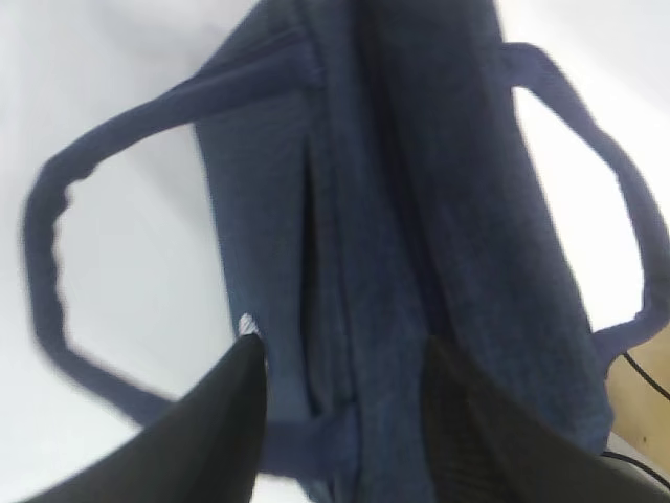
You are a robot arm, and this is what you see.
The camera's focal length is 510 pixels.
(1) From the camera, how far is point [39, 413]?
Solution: 31.7 centimeters
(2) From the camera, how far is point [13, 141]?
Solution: 30.4 centimeters
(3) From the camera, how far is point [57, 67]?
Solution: 30.8 centimeters
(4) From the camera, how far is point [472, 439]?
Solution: 8.1 centimeters
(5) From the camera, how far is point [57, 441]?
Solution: 32.0 centimeters
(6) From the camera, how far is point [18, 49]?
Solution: 30.2 centimeters
